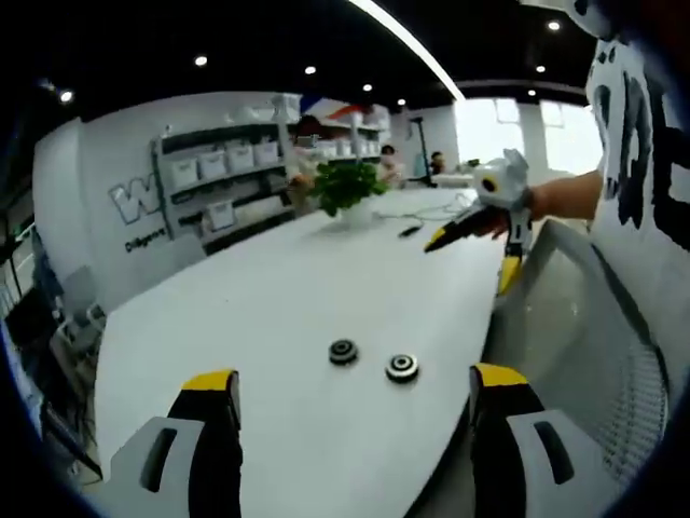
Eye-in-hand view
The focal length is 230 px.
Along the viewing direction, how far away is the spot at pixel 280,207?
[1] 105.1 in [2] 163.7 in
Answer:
1
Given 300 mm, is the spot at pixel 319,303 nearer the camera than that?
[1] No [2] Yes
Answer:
1
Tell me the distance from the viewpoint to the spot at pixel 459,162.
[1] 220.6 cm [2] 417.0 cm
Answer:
2
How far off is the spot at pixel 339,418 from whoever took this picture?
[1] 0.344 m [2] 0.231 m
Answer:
2
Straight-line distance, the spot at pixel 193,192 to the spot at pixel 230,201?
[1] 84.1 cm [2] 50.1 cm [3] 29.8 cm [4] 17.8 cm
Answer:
2
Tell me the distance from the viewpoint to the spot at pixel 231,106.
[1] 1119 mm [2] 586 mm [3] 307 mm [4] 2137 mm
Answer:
4
